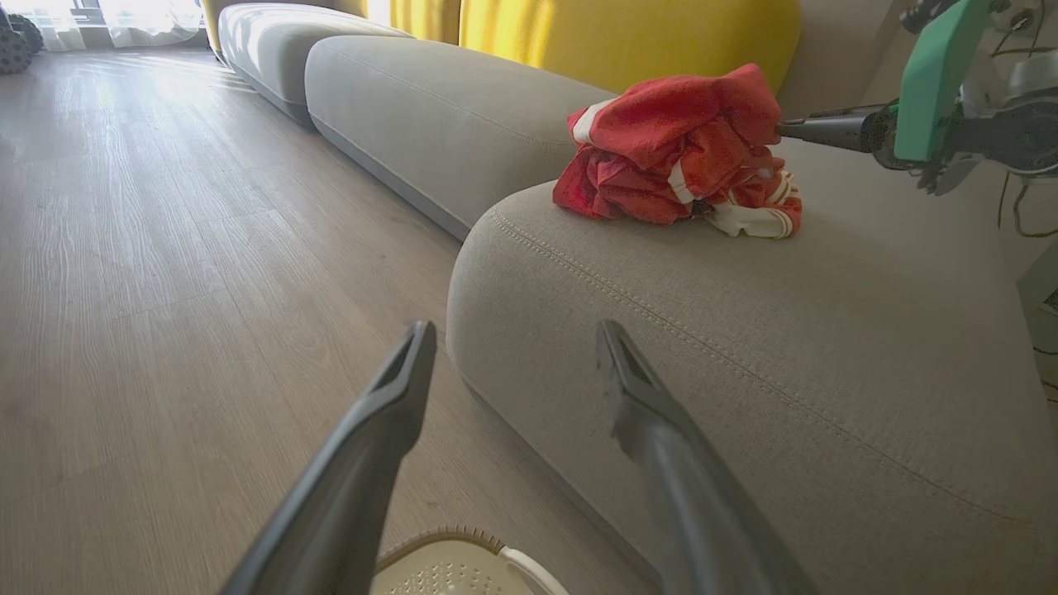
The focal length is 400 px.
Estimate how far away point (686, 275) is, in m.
0.362
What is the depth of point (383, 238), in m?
1.017
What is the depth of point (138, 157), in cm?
121.0
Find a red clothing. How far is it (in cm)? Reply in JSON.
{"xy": [670, 139], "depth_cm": 36.2}
